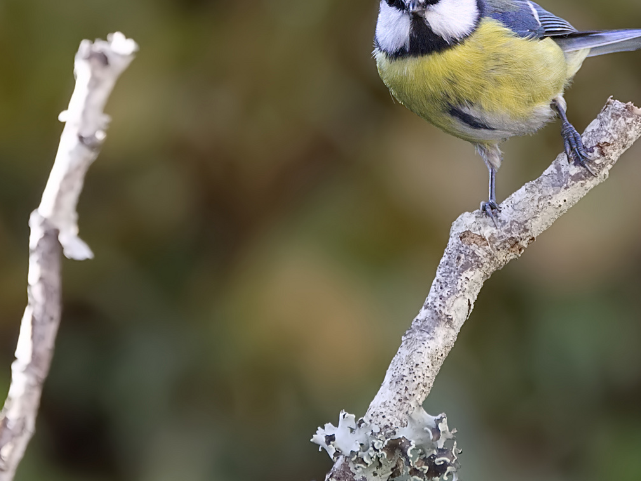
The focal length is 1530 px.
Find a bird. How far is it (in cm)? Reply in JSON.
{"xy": [485, 60], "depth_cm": 36.4}
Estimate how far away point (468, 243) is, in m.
0.28
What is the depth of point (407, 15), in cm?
36.7
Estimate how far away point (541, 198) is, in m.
0.28
